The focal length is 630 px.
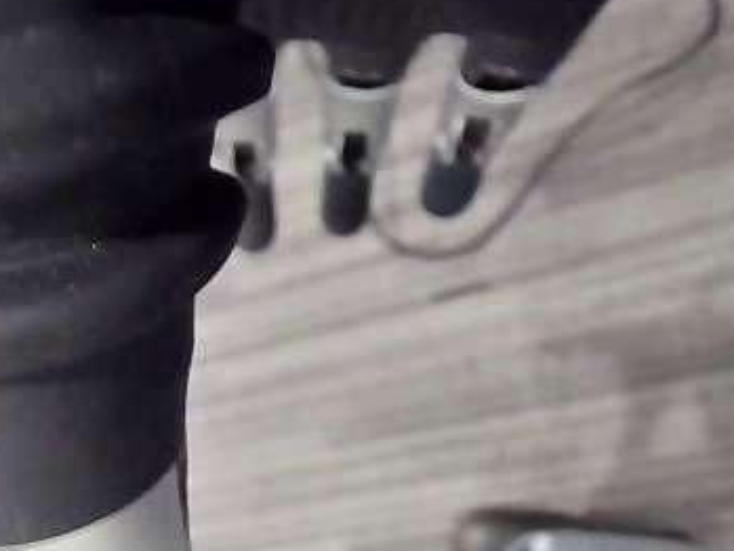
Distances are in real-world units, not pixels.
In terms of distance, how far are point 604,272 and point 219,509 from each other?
16.31 inches

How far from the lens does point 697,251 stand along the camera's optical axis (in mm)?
549

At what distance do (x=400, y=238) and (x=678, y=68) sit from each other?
270 millimetres

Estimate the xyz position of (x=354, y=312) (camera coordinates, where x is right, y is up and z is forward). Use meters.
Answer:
(-0.012, -0.036, 0.606)

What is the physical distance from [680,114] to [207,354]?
479 millimetres

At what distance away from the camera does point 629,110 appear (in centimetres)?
57.9

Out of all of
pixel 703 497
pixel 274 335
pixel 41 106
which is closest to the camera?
pixel 41 106

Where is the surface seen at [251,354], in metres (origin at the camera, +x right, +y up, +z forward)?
(-0.115, -0.079, 0.625)

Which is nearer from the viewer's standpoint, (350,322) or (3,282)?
(3,282)

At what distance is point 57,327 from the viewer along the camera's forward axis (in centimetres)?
5.0

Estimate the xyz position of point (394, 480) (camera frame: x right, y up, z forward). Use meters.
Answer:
(0.024, -0.184, 0.569)

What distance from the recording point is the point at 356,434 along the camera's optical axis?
1.918 feet

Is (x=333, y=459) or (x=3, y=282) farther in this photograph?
(x=333, y=459)

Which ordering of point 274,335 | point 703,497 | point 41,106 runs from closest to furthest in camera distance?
1. point 41,106
2. point 703,497
3. point 274,335

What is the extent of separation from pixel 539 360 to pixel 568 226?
11.9 centimetres

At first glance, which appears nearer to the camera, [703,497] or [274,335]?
[703,497]

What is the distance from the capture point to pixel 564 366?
554 mm

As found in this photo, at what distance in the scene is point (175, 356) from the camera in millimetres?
62

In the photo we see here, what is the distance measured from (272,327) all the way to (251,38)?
579 millimetres

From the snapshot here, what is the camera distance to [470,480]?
0.554 metres

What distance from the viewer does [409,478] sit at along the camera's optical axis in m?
0.566

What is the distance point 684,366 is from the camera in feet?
1.758

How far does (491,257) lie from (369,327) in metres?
0.126
